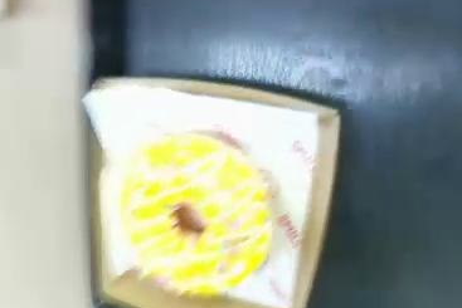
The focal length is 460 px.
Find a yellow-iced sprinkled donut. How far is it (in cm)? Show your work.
Location: (194, 198)
Endpoints: (184, 135), (207, 294)
Span in the image = √((207 - 184)² + (294 - 135)²) = 161 px
Physical span ≈ 9.3 cm
Distance = focal length × physical span / span in the image = 460 × 9.3 / 161 = 26.6 cm
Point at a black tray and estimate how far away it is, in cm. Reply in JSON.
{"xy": [424, 18], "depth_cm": 19.1}
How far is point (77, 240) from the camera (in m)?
0.352
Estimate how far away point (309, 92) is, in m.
0.232
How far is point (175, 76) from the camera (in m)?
0.261
